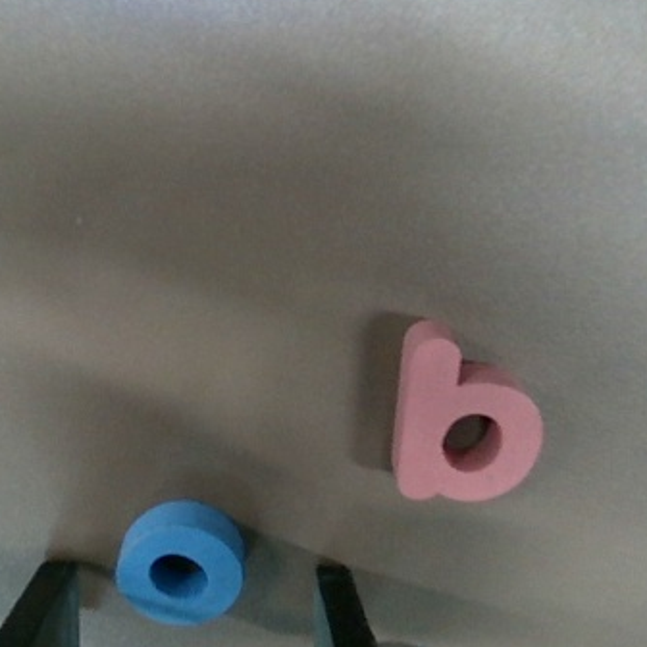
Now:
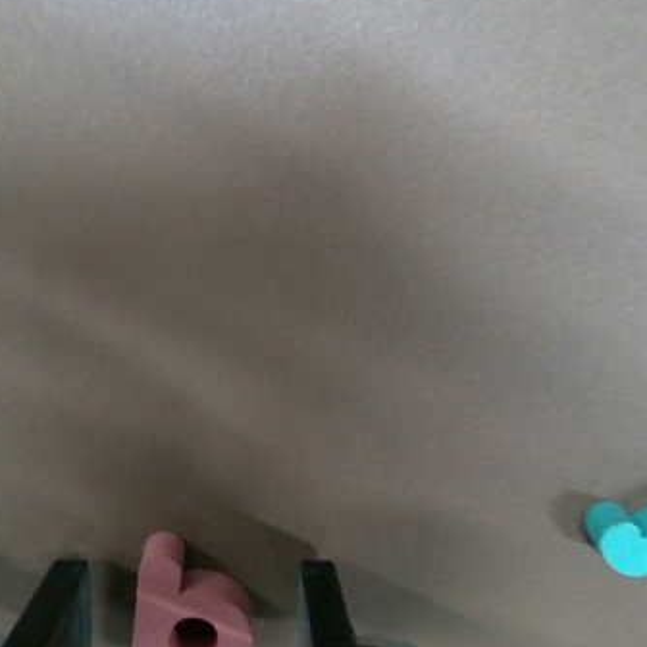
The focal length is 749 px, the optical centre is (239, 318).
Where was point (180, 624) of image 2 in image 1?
[447, 431]
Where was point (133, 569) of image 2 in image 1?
[386, 371]
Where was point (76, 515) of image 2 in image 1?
[318, 310]
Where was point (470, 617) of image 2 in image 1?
out of view
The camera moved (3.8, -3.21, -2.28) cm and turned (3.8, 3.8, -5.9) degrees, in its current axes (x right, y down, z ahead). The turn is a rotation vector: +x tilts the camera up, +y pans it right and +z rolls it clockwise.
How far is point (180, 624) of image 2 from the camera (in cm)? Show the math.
Same point in image 1: (447, 431)
Lens distortion: small
With the camera's turn undone = (447, 431) rotated by (-3.8, -3.8, 5.9) degrees = (382, 498)
Parallax in x = 382 - 180 = 202 px
Pixels from centre = 382 - 239 = 143 px
Depth = (focal length × move right - pixels from centre × move ahead) / parallax = (749 × 3.8 - 143 × (-2.28)) / 202 = (2846.2 - (-326.04)) / 202 = 3172.24 / 202 = 15.7 cm
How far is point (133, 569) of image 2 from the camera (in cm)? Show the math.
Same point in image 1: (386, 371)
Lens distortion: small
With the camera's turn undone = (386, 371) rotated by (-3.8, -3.8, 5.9) degrees = (327, 433)
Parallax in x = 327 - 133 = 194 px
Pixels from centre = 327 - 239 = 88 px
Depth = (focal length × move right - pixels from centre × move ahead) / parallax = (749 × 3.8 - 88 × (-2.28)) / 194 = (2846.2 - (-200.64)) / 194 = 3046.84 / 194 = 15.7 cm
